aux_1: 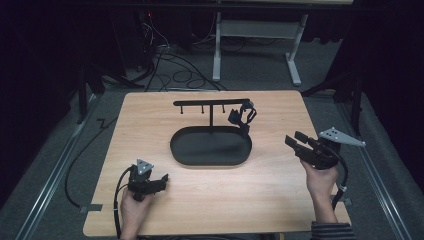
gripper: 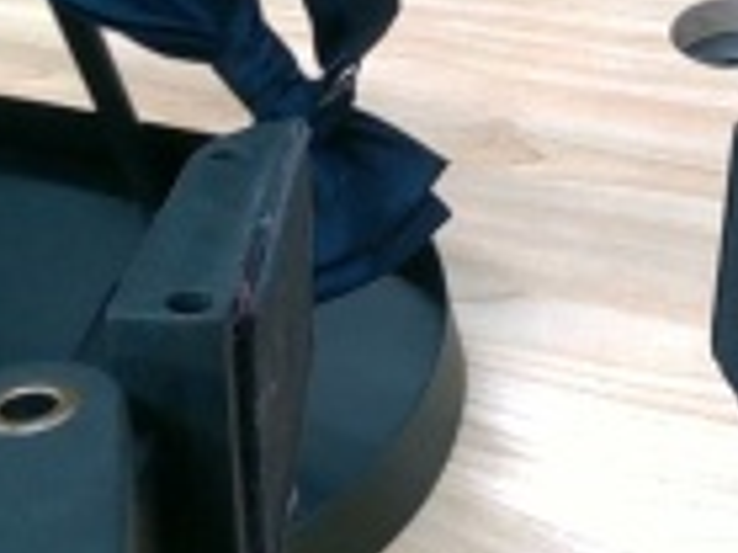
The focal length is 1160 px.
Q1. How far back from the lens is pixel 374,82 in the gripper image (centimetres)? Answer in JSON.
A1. {"result_cm": 44.4}

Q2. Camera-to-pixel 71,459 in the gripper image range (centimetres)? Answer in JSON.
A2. {"result_cm": 6.7}

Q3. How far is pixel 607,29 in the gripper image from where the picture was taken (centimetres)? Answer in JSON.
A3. {"result_cm": 43.7}

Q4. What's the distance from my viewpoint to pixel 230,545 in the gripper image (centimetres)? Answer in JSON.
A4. {"result_cm": 7.8}

